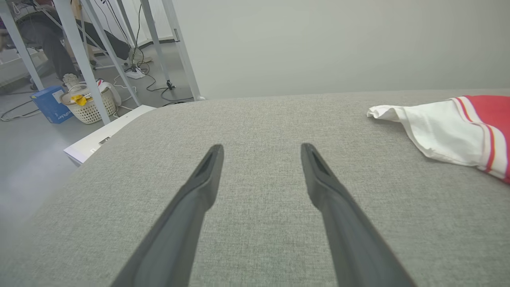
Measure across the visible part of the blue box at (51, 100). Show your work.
Real span ≈ 21.5 cm
Endpoints: (45, 88), (62, 122)
Apparent span = √((62 − 45)² + (122 − 88)²) = 38 px
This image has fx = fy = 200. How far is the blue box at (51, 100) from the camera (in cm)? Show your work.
Distance from the camera = focal length × real span / apparent span = 200 × 21.5 / 38 = 113.2 cm
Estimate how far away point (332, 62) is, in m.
0.48
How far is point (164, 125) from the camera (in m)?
0.31
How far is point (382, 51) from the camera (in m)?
0.45
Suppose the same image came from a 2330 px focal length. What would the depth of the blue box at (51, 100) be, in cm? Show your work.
Distance from the camera = focal length × real span / apparent span = 2330 × 21.5 / 38 = 1318.3 cm
